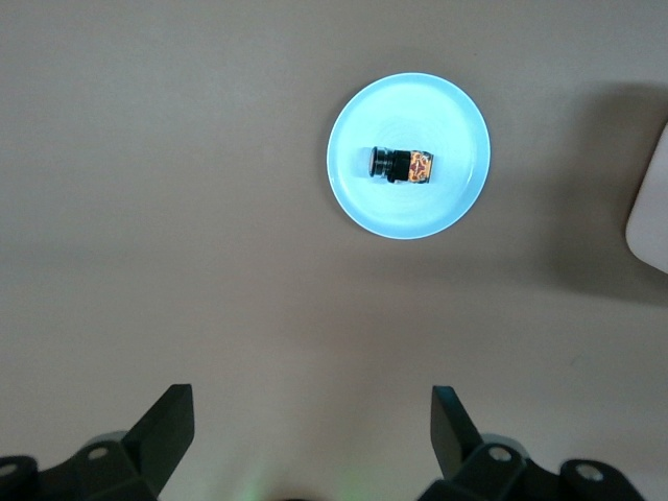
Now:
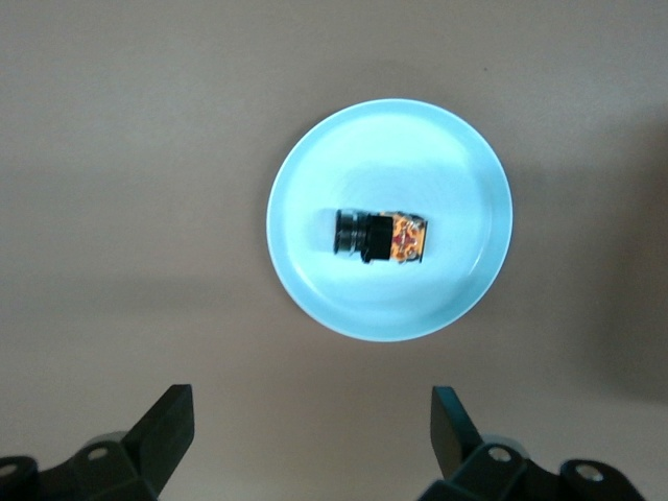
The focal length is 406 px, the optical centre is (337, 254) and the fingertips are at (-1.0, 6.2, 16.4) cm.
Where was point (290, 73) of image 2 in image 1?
[345, 54]
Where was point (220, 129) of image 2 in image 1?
[297, 91]
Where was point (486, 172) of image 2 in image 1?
[474, 125]
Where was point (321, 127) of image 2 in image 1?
[365, 91]
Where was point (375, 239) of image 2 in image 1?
[398, 166]
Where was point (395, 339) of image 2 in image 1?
[410, 238]
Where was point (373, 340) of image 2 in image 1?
[395, 238]
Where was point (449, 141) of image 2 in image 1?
[449, 103]
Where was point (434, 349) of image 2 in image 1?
[435, 249]
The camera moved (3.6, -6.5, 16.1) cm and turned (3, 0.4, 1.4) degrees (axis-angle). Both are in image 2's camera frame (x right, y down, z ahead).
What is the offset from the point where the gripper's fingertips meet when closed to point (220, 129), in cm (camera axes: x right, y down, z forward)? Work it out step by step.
Same point in image 1: (297, 91)
Lens distortion: small
Corrected for the turn = (297, 91) rotated by (-3, -0.4, -1.4) degrees = (291, 116)
Disparity in x = 291 - 220 = 71 px
Pixels from centre = 291 - 337 = -46 px
Depth = (focal length × move right - pixels from centre × move ahead) / disparity = (406 × 3.6 - (-46) × 16.1) / 71 = (1461.6 - (-740.6)) / 71 = 2202.2 / 71 = 31.0 cm
Right of the camera = (x - centre x) × depth / focal length = (220 - 337) × 31.0 / 406 = -8.9 cm
Down from the camera = (y - centre y) × depth / focal length = (129 - 254) × 31.0 / 406 = -9.5 cm
Offset = (right, down, depth) - fingertips = (-8.9, -9.5, 31.0) - (-1.0, 6.2, 16.4) = (-7.9, -15.7, 14.6) cm
Between the fingers? no
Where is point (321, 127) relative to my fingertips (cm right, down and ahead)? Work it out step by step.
Same point in image 1: (365, 91)
Lens distortion: small
Corrected for the turn = (365, 91) rotated by (-3, -0.4, -1.4) degrees = (358, 115)
Disparity in x = 358 - 321 = 37 px
Pixels from centre = 358 - 337 = 21 px
Depth = (focal length × move right - pixels from centre × move ahead) / disparity = (406 × 3.6 - 21 × 16.1) / 37 = (1461.6 - 338.1) / 37 = 1123.5 / 37 = 30.4 cm
Right of the camera = (x - centre x) × depth / focal length = (321 - 337) × 30.4 / 406 = -1.2 cm
Down from the camera = (y - centre y) × depth / focal length = (127 - 254) × 30.4 / 406 = -9.5 cm
Offset = (right, down, depth) - fingertips = (-1.2, -9.5, 30.4) - (-1.0, 6.2, 16.4) = (-0.2, -15.7, 14.0) cm
Between the fingers? no
